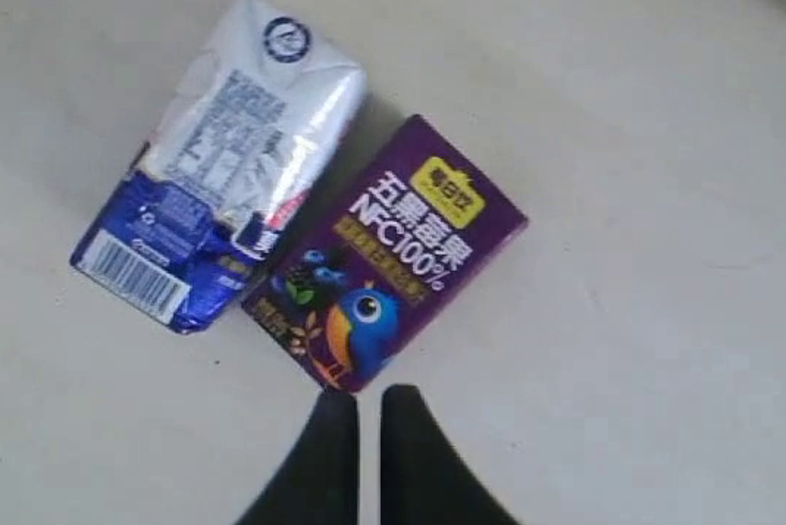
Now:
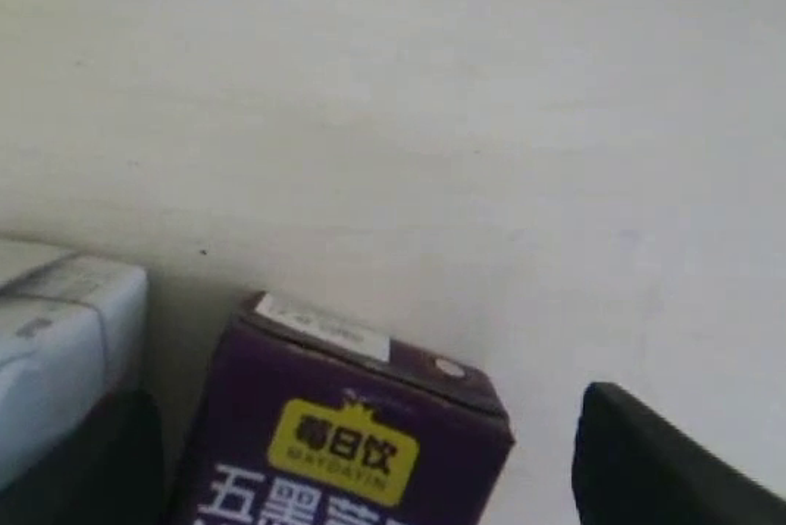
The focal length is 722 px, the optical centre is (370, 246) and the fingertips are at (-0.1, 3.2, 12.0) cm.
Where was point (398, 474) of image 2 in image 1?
[468, 214]
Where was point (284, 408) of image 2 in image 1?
[429, 159]
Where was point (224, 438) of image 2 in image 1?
[394, 161]
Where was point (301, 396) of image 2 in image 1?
[439, 157]
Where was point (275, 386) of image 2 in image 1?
[428, 148]
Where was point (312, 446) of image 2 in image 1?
[433, 183]
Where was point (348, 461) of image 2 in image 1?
[448, 199]
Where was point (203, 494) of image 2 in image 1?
[374, 182]
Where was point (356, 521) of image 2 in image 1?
[438, 229]
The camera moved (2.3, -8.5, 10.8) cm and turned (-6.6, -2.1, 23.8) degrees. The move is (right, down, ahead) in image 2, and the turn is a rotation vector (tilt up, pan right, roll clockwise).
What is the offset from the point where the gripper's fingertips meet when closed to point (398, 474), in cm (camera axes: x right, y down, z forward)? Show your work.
Match in image 1: (468, 214)
Lens distortion: small
Corrected for the turn = (468, 214) rotated by (6.6, 2.1, -23.8) degrees = (457, 89)
Disparity in y = 89 - 474 = -385 px
Pixels from centre = 89 - 246 = -157 px
Depth = (focal length * move down - pixels from centre * move ahead) / disparity = (722 * (-8.5) - (-157) * 10.8) / (-385) = (-6137 - (-1695.6)) / (-385) = -4441.4 / (-385) = 11.5 cm
Right of the camera = (x - centre x) * depth / focal length = (398 - 370) * 11.5 / 722 = 0.4 cm
Down from the camera = (y - centre y) * depth / focal length = (474 - 246) * 11.5 / 722 = 3.6 cm
From the fingertips = (right, down, depth) - fingertips = (0.4, 3.6, 11.5) - (-0.1, 3.2, 12.0) = (0.5, 0.4, -0.5) cm
Is that point where the fingertips would close? yes
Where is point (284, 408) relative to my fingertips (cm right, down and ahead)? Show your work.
Match in image 1: (429, 159)
Lens distortion: small
Corrected for the turn = (429, 159) rotated by (6.6, 2.1, -23.8) degrees = (398, 53)
Disparity in y = 53 - 408 = -355 px
Pixels from centre = 53 - 246 = -193 px
Depth = (focal length * move down - pixels from centre * move ahead) / disparity = (722 * (-8.5) - (-193) * 10.8) / (-355) = (-6137 - (-2084.4)) / (-355) = -4052.6 / (-355) = 11.4 cm
Right of the camera = (x - centre x) * depth / focal length = (284 - 370) * 11.4 / 722 = -1.4 cm
Down from the camera = (y - centre y) * depth / focal length = (408 - 246) * 11.4 / 722 = 2.6 cm
From the fingertips = (right, down, depth) - fingertips = (-1.4, 2.6, 11.4) - (-0.1, 3.2, 12.0) = (-1.3, -0.6, -0.6) cm
Is that point where the fingertips would close? yes
